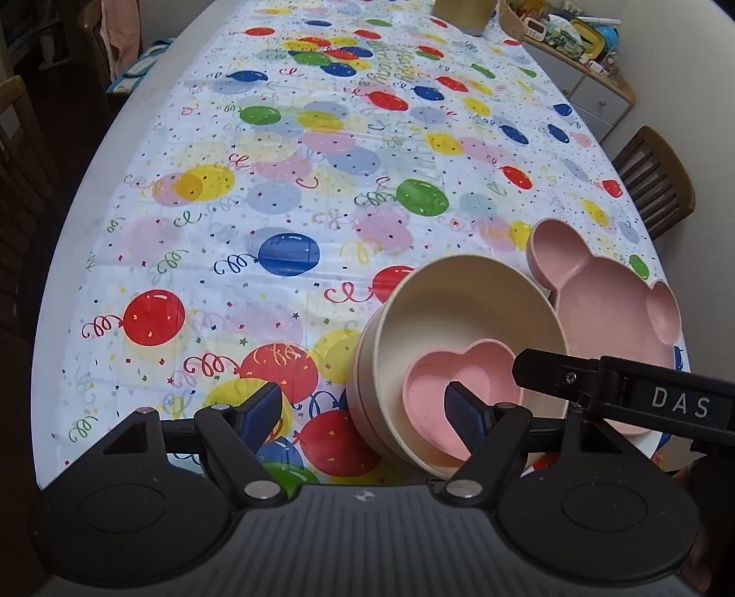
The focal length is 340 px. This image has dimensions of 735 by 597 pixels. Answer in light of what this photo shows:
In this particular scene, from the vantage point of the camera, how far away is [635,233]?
1.302 ft

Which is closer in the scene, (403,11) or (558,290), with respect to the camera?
(558,290)

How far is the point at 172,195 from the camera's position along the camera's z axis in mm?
247

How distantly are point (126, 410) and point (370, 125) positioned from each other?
0.346 metres

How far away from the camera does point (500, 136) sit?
1.291 feet

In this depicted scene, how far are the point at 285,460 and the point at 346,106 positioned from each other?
1.161 ft

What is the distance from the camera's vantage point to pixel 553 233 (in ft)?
0.823

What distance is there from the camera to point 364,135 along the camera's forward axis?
1.063 feet

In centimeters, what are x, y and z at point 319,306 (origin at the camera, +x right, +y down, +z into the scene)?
(-3.0, 0.1, 23.8)

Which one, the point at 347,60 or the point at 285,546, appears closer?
the point at 285,546

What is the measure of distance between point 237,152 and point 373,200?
0.444ft

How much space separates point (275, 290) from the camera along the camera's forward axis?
0.770ft

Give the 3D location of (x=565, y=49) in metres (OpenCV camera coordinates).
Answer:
(0.637, -0.811, 0.716)

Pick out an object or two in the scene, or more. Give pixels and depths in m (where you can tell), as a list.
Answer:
- balloon-print cloth (321, 183): 0.285 m
- gold jug (464, 14)
- pink heart-shaped dish (430, 389): 0.170 m
- pink bear-shaped plate (606, 312): 0.269 m

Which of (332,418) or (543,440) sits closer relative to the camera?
(543,440)

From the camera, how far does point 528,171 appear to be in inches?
14.69

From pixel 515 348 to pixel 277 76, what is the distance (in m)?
0.398

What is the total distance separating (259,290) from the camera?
0.232m
